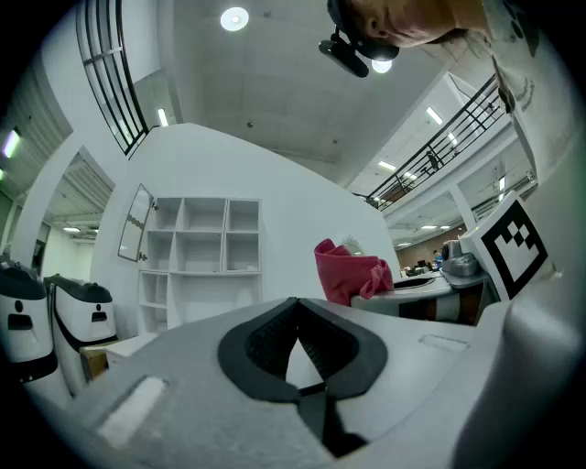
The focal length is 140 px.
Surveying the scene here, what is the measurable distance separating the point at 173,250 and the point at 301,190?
144.6cm

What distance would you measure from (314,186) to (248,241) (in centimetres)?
111.6

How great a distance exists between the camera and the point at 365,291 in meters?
0.123

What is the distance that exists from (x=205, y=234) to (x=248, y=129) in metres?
4.199

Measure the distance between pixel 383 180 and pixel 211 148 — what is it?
7.118 metres

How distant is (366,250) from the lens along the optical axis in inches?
63.85

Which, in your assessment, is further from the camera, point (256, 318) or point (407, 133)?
point (407, 133)

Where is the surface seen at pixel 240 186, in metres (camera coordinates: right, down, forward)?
(-0.599, -0.514, 1.438)

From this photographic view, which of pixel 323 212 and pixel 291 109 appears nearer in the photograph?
pixel 323 212

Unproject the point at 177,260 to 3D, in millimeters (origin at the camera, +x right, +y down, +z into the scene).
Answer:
(-913, 219, 879)

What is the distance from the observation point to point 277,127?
12.095ft

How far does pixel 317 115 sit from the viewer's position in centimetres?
341.4

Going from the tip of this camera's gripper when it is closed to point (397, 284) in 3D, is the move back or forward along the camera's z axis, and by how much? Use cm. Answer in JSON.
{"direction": "forward", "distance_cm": 3.1}

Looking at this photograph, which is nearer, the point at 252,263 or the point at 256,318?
the point at 256,318

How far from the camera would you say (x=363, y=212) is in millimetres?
1855

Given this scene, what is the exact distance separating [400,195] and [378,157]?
228.4 centimetres

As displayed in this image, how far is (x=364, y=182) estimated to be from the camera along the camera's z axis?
5.976 meters

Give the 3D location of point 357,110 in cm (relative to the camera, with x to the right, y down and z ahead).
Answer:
(191.3, -370.4, 315.1)

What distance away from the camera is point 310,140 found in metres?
4.202

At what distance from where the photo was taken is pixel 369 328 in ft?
0.190

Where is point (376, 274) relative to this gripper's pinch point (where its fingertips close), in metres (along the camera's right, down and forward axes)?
(0.080, -0.009, 0.022)

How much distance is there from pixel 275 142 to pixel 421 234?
7295 mm

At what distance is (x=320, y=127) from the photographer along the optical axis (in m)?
3.784

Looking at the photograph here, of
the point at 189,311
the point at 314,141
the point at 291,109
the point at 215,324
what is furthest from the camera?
the point at 314,141

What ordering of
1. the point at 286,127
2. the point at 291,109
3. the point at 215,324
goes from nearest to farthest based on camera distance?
1. the point at 215,324
2. the point at 291,109
3. the point at 286,127

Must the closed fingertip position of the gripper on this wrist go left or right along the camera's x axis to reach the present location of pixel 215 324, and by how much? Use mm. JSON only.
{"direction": "left", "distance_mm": 52}

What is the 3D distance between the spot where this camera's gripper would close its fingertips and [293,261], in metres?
1.226
